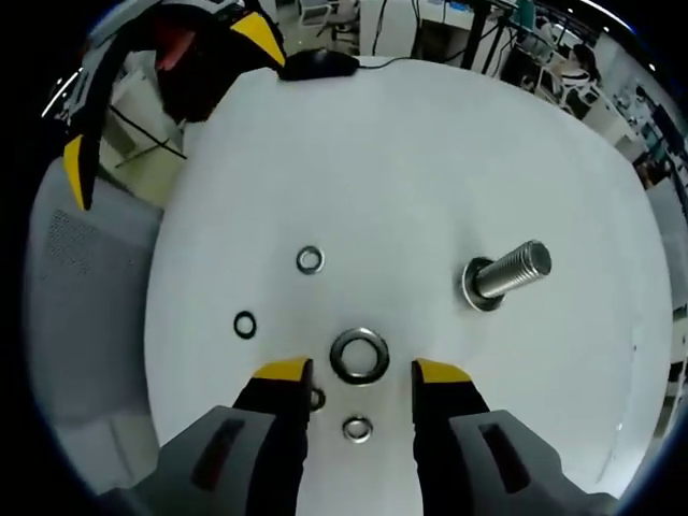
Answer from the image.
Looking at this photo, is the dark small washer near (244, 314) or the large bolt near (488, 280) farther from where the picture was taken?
the dark small washer

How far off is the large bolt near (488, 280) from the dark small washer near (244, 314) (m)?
0.151 metres

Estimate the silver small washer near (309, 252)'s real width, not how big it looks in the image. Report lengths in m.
0.019 metres

